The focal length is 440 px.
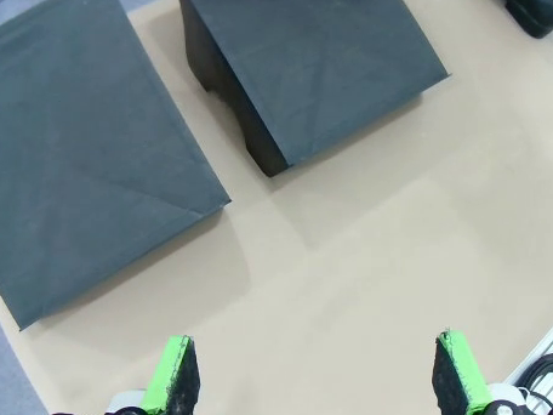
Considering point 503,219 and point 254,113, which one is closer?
point 254,113

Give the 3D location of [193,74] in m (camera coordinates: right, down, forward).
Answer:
(-0.093, -0.148, 0.467)

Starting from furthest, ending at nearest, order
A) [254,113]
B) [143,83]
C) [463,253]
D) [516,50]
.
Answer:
1. [516,50]
2. [463,253]
3. [254,113]
4. [143,83]

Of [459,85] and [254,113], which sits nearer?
[254,113]

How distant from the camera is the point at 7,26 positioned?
0.33 metres

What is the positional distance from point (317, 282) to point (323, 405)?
120mm

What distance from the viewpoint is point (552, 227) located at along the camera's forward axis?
468 mm

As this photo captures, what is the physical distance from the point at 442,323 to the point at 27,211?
1.328 feet

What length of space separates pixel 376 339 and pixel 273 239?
14.1cm

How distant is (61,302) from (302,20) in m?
0.34

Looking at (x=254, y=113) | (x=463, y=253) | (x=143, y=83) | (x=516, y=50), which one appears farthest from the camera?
(x=516, y=50)

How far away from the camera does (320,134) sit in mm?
394

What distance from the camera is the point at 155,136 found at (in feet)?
1.17

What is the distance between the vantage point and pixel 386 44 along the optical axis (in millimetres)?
422

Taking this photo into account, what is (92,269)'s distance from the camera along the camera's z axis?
33.3 centimetres

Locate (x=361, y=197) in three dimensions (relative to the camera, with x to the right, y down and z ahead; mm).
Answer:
(88, -11, 449)

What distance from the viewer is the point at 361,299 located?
417 millimetres

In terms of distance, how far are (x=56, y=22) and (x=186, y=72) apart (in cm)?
16.3

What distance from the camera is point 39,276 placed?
1.051ft

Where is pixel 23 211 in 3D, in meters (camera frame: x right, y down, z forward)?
(-0.210, 0.002, 0.321)

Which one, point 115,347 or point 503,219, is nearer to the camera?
point 115,347

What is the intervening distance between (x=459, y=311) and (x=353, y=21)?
12.61 inches

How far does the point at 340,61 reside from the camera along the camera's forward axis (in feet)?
1.34
